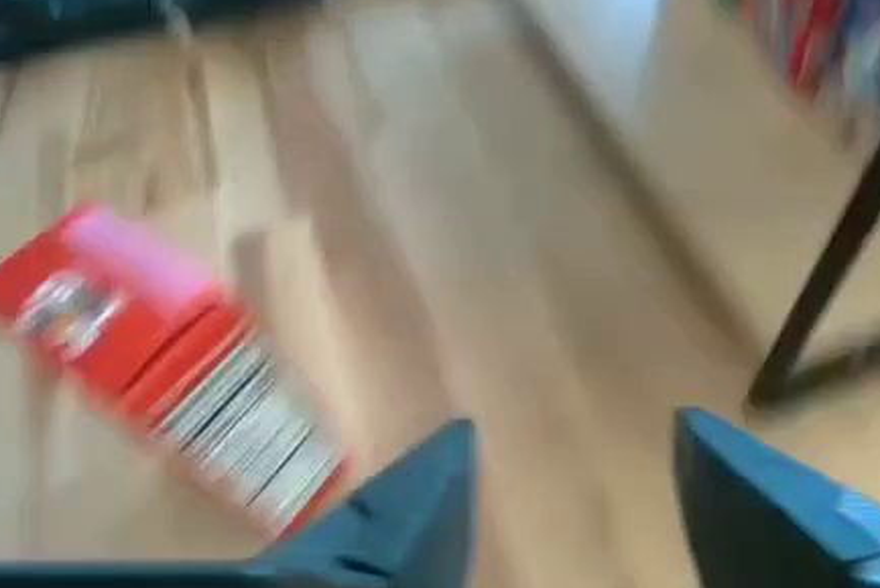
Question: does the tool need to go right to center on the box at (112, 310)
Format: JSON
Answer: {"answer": false}

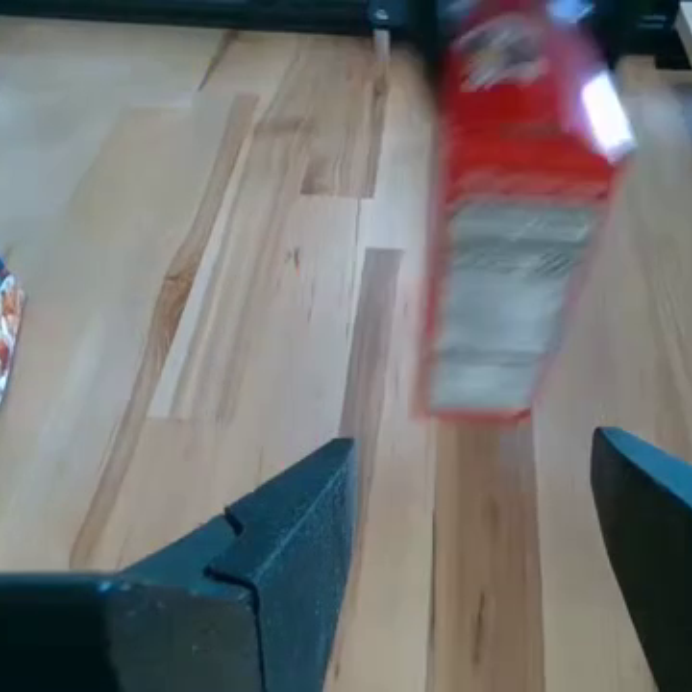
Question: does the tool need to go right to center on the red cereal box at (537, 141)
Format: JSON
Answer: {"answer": true}

